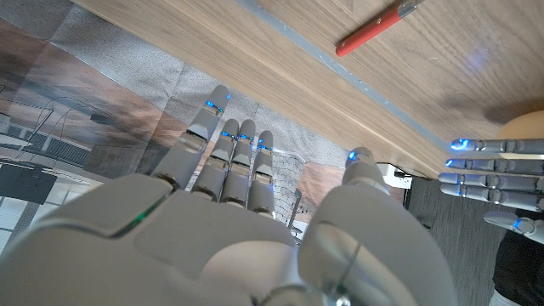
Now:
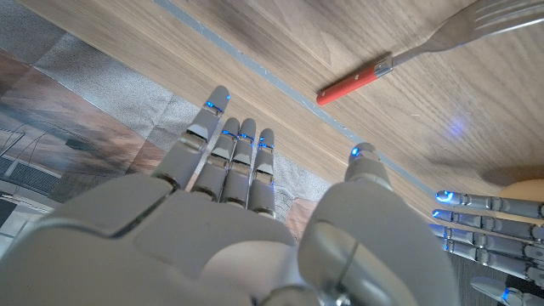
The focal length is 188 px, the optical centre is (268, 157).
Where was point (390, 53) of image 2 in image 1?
out of view
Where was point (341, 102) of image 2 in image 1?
[359, 52]
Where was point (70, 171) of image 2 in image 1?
[98, 144]
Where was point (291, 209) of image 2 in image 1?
[303, 173]
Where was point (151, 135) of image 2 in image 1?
[168, 107]
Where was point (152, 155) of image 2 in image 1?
[171, 126]
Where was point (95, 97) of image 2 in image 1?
[111, 70]
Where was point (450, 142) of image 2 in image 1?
[464, 84]
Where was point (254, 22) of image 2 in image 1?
out of view
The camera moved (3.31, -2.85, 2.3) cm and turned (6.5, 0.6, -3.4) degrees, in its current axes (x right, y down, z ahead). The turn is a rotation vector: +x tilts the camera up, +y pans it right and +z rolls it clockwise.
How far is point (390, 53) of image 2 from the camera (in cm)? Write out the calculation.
In image 1: out of view, so can't triangulate
Depth: about 17.3 cm
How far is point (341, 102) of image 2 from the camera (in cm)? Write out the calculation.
In image 1: (359, 52)
Lens distortion: small, but non-square pixels can throw off triangulation
Depth: about 25.7 cm
